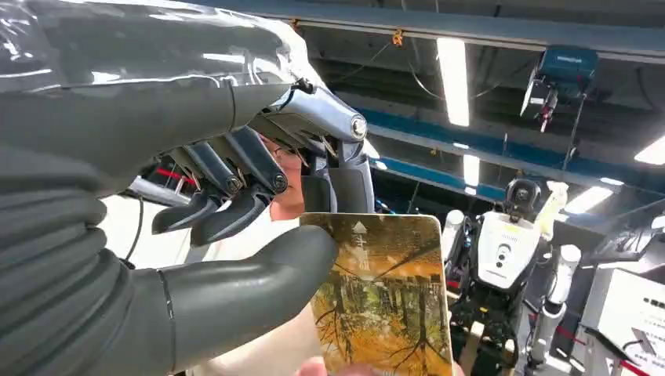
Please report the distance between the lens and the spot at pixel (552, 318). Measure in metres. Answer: 1.62
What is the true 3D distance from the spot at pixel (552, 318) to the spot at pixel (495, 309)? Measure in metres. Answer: 0.29
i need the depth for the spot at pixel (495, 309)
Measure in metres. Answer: 1.86
